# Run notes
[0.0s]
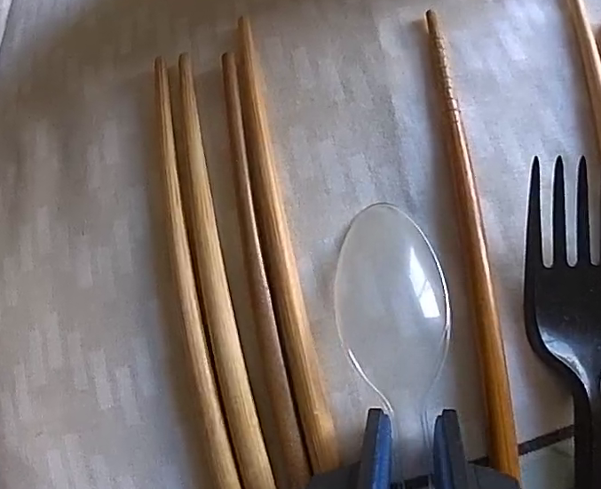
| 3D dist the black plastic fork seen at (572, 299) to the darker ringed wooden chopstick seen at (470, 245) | 2.9 cm |
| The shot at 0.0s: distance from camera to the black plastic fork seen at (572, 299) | 12.3 cm |
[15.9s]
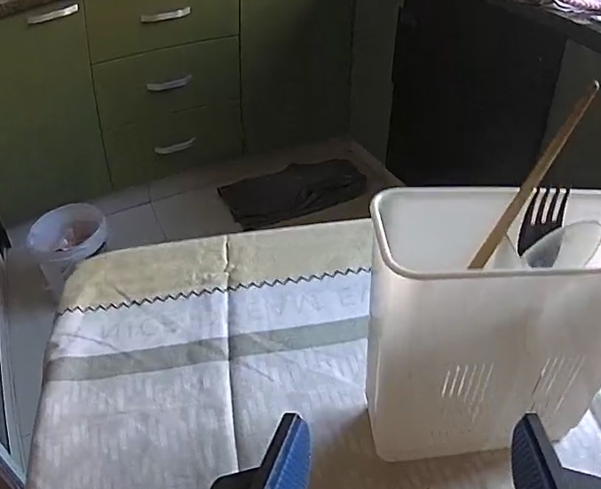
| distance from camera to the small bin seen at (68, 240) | 150.5 cm |
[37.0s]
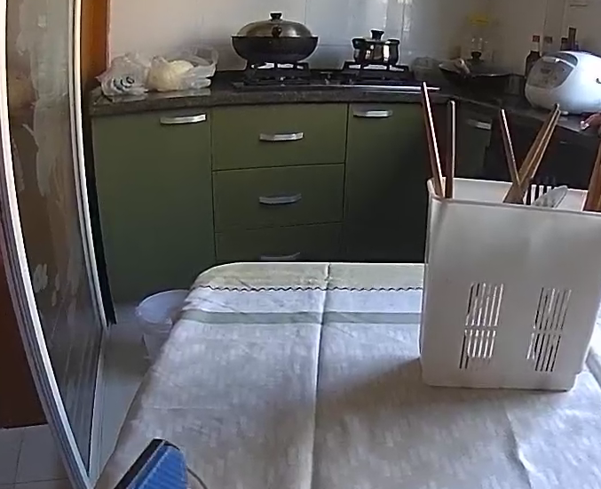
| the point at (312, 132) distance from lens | 186.1 cm |
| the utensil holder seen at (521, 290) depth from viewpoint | 37.3 cm |
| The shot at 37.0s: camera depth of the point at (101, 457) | 128.9 cm |
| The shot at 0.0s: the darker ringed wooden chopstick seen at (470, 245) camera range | 13.1 cm |
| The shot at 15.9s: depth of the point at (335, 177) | 189.7 cm |
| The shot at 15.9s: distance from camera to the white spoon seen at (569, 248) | 25.4 cm |
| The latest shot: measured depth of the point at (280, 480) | 33.1 cm |
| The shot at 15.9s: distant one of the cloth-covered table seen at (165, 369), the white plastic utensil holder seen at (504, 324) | The cloth-covered table |
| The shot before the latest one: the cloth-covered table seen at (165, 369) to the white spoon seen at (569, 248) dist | 27.8 cm |
